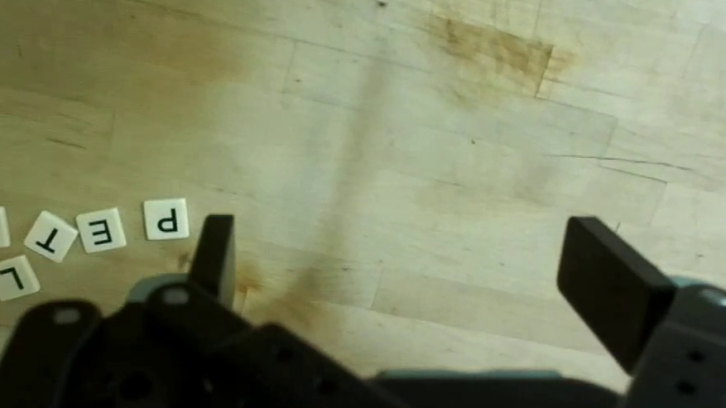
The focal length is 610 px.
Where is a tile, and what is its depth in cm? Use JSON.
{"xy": [101, 229], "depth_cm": 27.2}
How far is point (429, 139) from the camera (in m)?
0.270
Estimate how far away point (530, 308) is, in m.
0.296
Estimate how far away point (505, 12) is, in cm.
25.6
